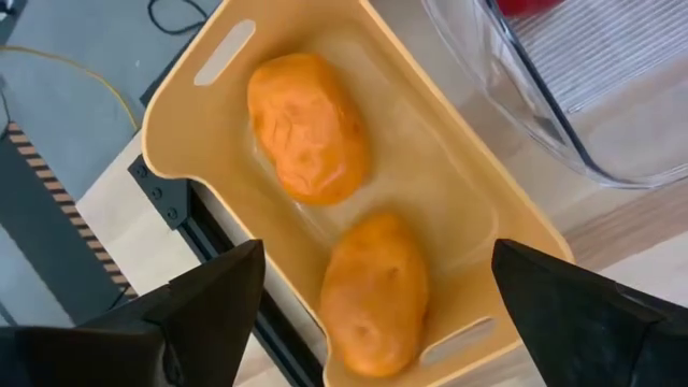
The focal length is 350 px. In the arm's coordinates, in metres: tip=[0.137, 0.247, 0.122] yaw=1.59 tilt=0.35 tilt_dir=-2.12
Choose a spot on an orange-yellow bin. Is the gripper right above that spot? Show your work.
Orange-yellow bin: at (441, 177)
Where the gripper would land: (421, 195)
Offset right in the image ≈ 0.012 m
Offset up in the image ≈ 0.013 m
Image right, in the arm's axes = (cos(yaw), sin(yaw)) = (cos(1.59), sin(1.59)) = (-0.019, 1.000)
Image up, in the arm's axes = (-sin(yaw), cos(yaw)) = (-1.000, -0.019)
Move = offset right × image right + offset up × image up = 0.012 × (-0.019, 1.000) + 0.013 × (-1.000, -0.019) = (-0.013, 0.012) m
New position = tip + move = (0.137, 0.247) + (-0.013, 0.012) = (0.124, 0.259) m
Distance to move = √((-0.013)² + 0.012²) = 0.018 m
Lined up (within 0.02 m)? 0.018 < 0.02, so yes
